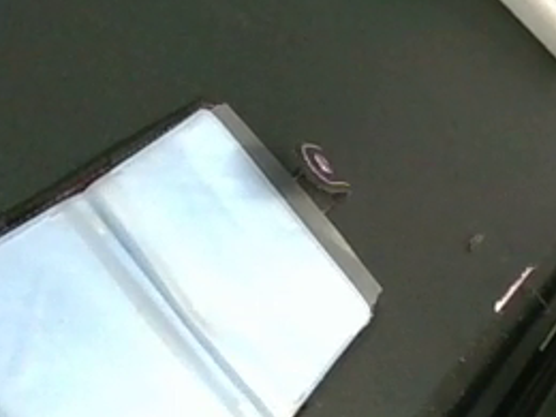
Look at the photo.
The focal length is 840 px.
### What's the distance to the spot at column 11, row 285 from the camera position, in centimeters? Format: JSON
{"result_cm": 22.6}

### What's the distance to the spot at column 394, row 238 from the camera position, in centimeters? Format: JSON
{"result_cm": 34.3}

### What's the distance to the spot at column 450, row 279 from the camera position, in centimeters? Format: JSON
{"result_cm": 35.6}

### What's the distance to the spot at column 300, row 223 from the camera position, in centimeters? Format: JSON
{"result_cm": 30.1}

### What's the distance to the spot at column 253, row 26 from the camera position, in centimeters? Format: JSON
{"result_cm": 34.4}

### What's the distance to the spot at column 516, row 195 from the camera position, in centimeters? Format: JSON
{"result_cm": 41.4}

